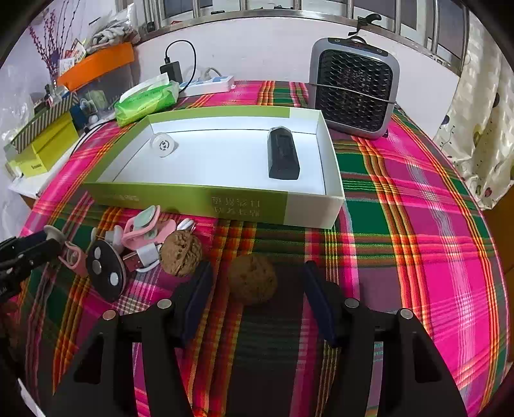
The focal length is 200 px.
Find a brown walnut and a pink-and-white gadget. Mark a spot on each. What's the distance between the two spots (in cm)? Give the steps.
Brown walnut: pixel (252, 279), depth ≈ 10.2 cm
Pink-and-white gadget: pixel (141, 228), depth ≈ 11.9 cm
Offset across the image ≈ 8.0 cm
Depth offset = 11.9 - 10.2 = 1.7 cm
Total distance = sqrt(offset across the image^2 + depth offset^2) = sqrt(8.0^2 + 1.7^2) = 8.2 cm
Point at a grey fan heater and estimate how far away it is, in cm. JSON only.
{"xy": [353, 87], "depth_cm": 17.9}
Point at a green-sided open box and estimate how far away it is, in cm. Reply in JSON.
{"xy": [180, 199], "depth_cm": 13.9}
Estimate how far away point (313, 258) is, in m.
0.13
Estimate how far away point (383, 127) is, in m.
0.20
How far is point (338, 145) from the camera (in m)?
0.22
